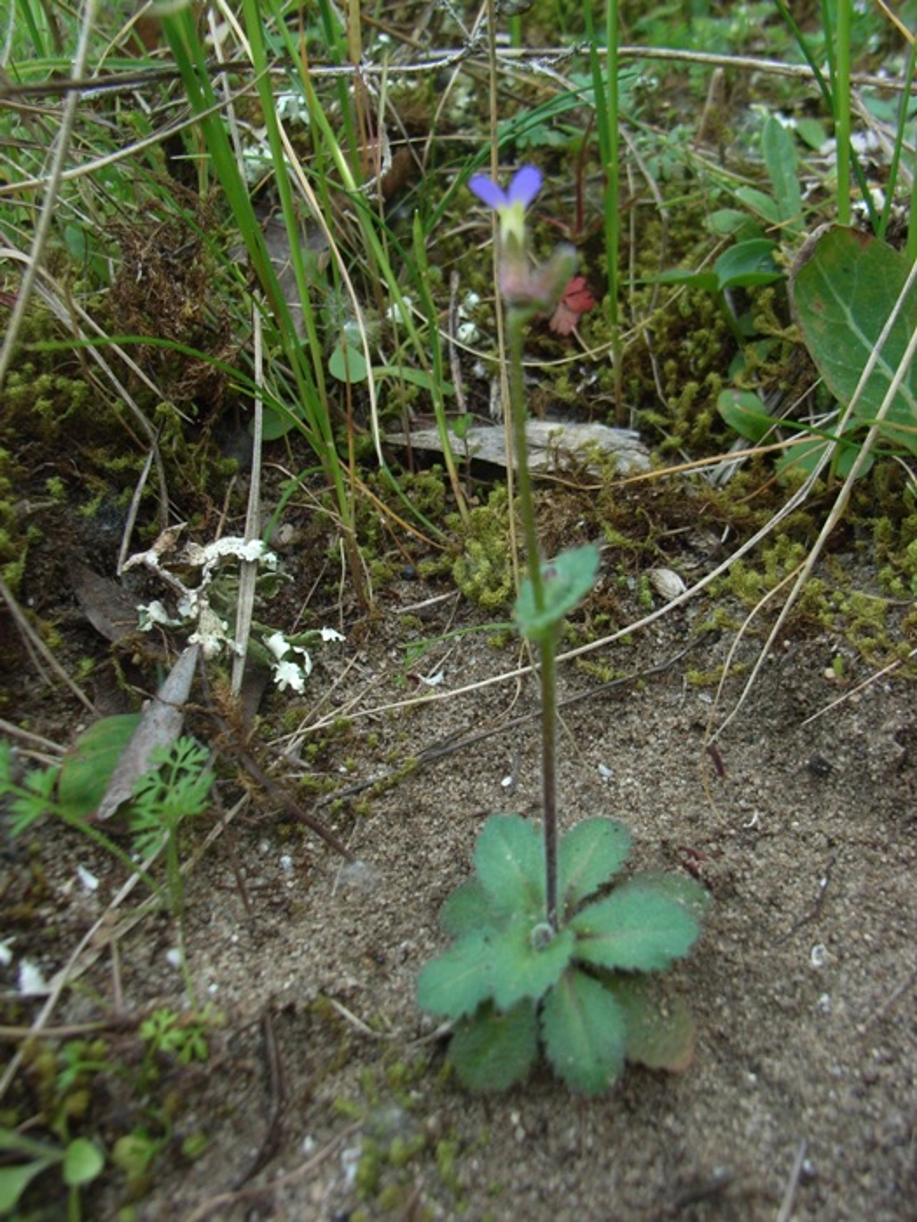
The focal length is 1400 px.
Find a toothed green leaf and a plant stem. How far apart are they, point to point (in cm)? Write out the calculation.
Toothed green leaf: at (584, 1032), depth ~ 19.6 cm
Plant stem: at (538, 603), depth ~ 18.4 cm
Offset in the image plane ~ 6.1 cm
Depth offset = 19.6 - 18.4 = 1.2 cm
Total distance = sqrt(offset in the image plane**2 + depth offset**2) = sqrt(6.1**2 + 1.2**2) = 6.2 cm
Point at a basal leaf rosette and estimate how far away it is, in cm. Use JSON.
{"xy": [565, 962], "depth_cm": 19.7}
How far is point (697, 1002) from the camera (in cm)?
21.1
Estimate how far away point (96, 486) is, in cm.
26.2
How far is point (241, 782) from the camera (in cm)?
23.4
